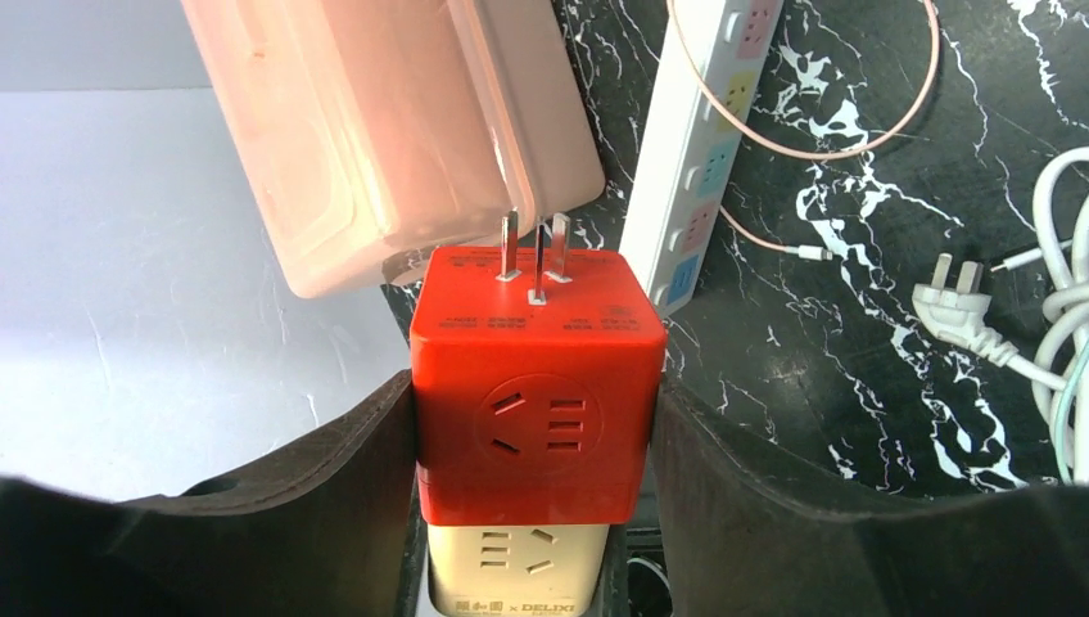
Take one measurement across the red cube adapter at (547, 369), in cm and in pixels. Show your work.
Real size: about 5.7 cm
Endpoints: (412, 369), (660, 369)
Size in the image = 660 - 412 = 248 px
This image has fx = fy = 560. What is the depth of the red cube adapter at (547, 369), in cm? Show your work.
Depth = focal length * real size / size in the image = 560 * 5.7 / 248 = 12.9 cm
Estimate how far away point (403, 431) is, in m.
0.12
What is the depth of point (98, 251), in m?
0.64
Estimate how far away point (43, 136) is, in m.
0.64
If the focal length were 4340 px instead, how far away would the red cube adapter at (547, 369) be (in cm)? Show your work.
Depth = focal length * real size / size in the image = 4340 * 5.7 / 248 = 99.8 cm
